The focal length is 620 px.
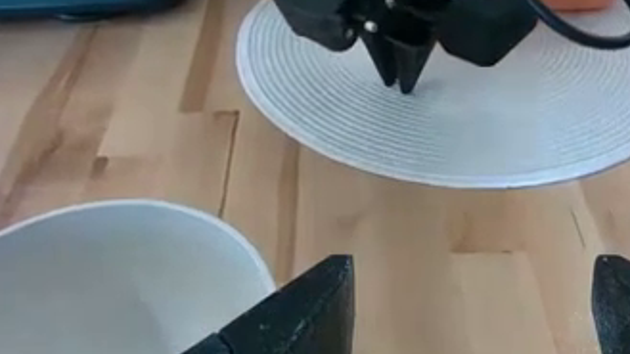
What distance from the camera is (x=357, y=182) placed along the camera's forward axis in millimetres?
391

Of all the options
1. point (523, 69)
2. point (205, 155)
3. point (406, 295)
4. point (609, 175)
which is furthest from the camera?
point (523, 69)

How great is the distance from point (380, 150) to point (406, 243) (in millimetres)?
83

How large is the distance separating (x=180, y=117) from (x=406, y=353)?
0.785ft

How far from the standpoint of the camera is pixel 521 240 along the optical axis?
13.59 inches

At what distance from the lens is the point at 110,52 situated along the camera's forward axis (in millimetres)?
521

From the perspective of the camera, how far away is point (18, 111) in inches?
18.51

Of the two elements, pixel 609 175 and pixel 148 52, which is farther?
pixel 148 52

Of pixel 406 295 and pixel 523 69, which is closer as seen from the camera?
pixel 406 295

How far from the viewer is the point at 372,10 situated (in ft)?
1.162

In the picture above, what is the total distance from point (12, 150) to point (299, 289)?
0.400 meters

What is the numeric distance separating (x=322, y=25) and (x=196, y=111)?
146mm

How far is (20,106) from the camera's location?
0.476 metres

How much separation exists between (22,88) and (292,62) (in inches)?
7.68

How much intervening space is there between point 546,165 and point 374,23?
14.4 centimetres

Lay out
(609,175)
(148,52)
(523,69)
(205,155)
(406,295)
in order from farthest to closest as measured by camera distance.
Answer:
(148,52), (523,69), (205,155), (609,175), (406,295)

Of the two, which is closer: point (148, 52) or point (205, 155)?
point (205, 155)

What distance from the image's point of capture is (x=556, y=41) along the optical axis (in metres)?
0.497

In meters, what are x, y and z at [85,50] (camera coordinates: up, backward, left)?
(0.100, -0.525, 0.178)

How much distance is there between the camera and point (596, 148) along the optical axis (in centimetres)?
39.6

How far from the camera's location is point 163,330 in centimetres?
32.2

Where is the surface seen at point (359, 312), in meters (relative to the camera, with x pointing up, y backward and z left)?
(-0.070, -0.321, -0.024)

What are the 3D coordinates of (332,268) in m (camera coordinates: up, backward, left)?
(-0.014, -0.099, -0.003)
